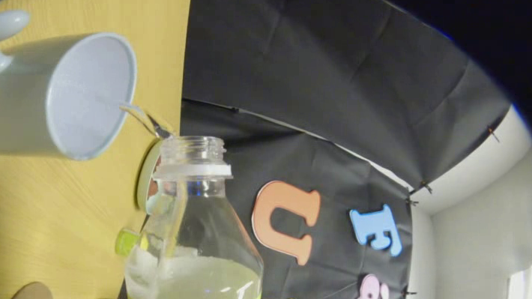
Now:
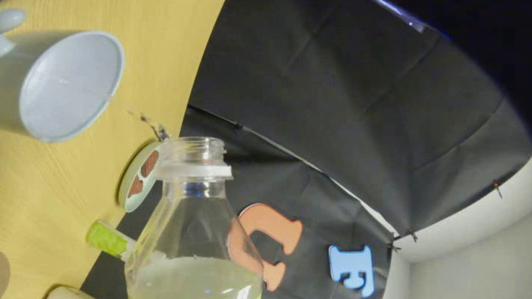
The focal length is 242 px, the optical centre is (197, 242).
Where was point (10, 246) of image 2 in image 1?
[48, 274]
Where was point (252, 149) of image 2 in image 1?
[254, 129]
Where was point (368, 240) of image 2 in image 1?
[385, 198]
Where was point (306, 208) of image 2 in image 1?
[320, 177]
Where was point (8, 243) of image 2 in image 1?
[45, 272]
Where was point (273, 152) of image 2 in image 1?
[274, 128]
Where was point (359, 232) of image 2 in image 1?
[375, 192]
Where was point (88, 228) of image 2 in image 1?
[115, 239]
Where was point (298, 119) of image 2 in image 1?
[290, 93]
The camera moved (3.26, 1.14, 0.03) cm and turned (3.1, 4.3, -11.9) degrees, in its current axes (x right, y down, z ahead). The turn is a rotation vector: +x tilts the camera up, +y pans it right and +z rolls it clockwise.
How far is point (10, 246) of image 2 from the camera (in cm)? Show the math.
Match in image 1: (48, 274)
Lens distortion: too large to triangulate
Estimated depth ≈ 28.4 cm
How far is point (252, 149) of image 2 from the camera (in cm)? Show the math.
Match in image 1: (254, 129)
Lens distortion: too large to triangulate
Estimated depth ≈ 87.8 cm
